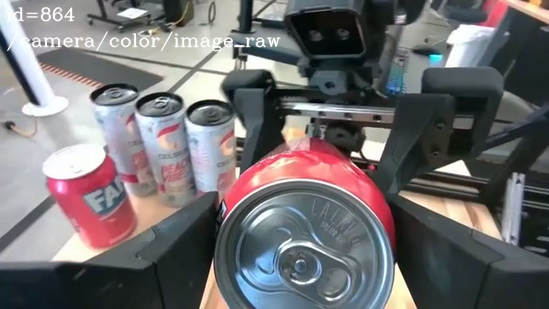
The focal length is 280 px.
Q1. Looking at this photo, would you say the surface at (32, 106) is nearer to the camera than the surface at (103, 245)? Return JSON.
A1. {"estimate": false}

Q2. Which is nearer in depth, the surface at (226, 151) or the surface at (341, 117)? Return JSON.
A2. {"estimate": "surface at (341, 117)"}

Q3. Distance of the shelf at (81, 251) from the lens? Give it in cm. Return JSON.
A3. {"estimate_cm": 33.8}

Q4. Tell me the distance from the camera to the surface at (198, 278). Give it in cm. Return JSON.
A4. {"estimate_cm": 8.4}

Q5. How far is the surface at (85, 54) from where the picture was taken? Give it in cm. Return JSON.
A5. {"estimate_cm": 302.7}

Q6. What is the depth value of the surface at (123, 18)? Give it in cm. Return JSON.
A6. {"estimate_cm": 356.8}

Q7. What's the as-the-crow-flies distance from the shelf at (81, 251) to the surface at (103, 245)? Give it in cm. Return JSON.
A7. {"estimate_cm": 3.0}

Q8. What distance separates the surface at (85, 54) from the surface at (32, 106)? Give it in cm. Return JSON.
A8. {"estimate_cm": 110.2}

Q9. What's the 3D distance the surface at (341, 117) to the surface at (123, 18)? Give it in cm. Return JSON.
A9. {"estimate_cm": 431.6}

